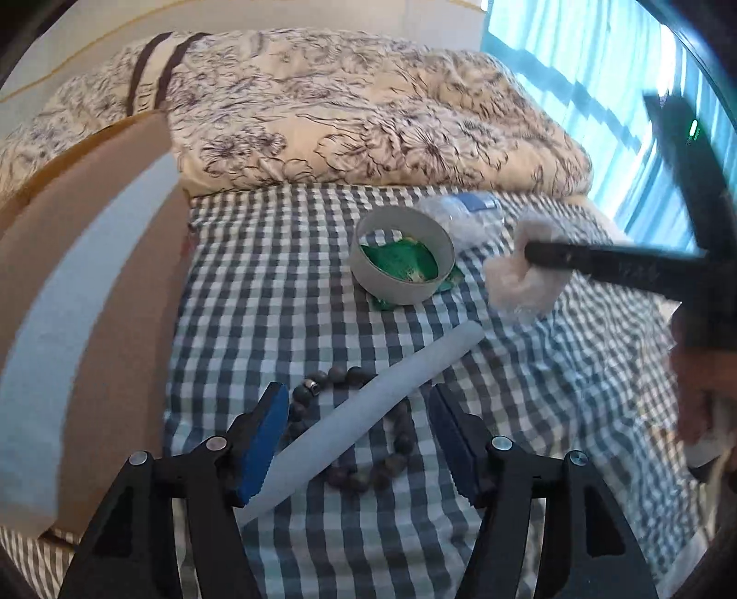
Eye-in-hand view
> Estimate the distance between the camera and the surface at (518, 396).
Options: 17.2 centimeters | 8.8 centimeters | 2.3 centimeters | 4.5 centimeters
17.2 centimeters
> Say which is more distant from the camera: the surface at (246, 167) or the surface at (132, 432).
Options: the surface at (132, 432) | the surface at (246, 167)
the surface at (246, 167)
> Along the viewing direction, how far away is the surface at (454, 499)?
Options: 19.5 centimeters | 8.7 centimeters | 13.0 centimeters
13.0 centimeters
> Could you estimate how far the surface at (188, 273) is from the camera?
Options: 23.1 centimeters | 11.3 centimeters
23.1 centimeters
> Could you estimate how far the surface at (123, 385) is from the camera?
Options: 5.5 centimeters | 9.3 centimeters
9.3 centimeters
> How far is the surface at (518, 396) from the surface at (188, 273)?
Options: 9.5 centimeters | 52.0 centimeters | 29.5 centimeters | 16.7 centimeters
29.5 centimeters
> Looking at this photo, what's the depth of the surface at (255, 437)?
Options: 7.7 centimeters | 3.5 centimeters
7.7 centimeters
